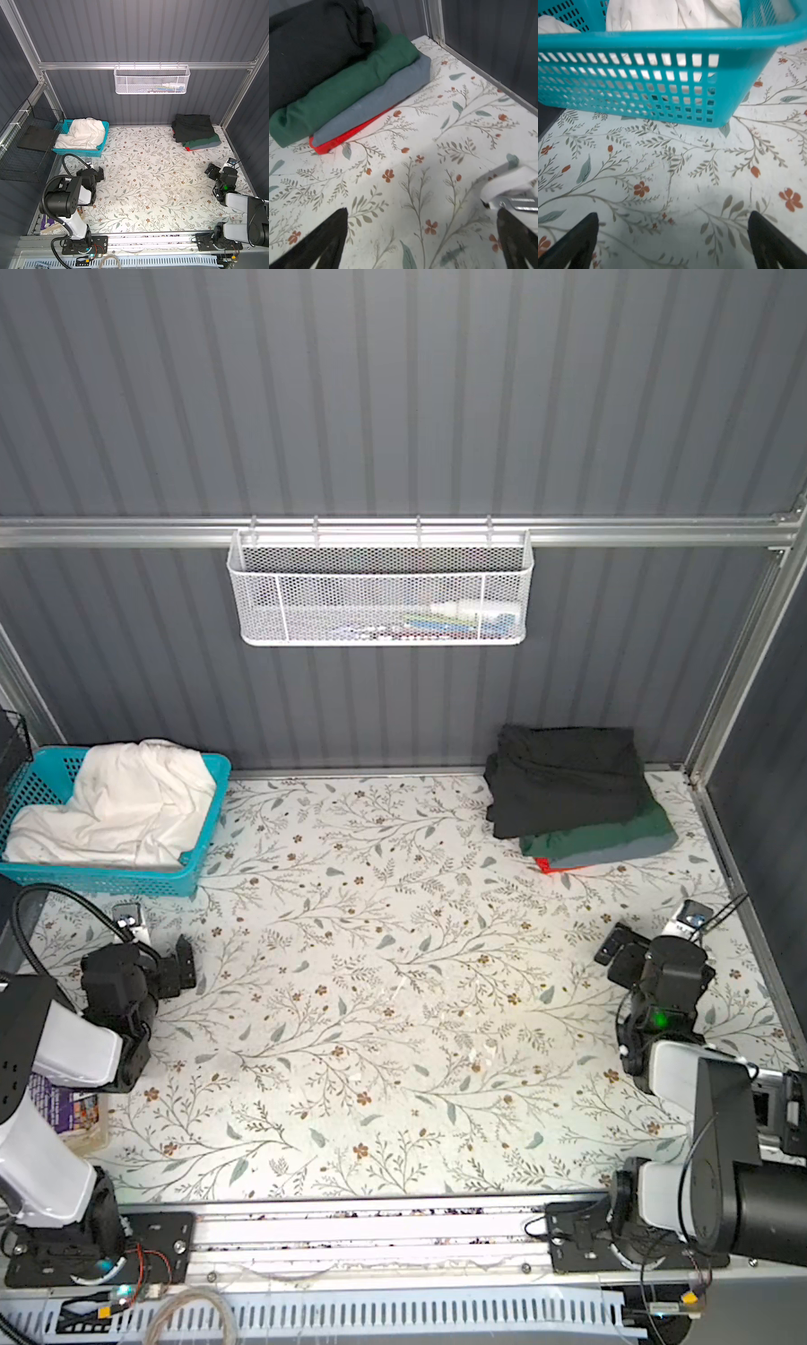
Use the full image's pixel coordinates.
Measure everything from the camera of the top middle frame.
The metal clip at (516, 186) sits 3.8 inches from the gripper's fingertips.
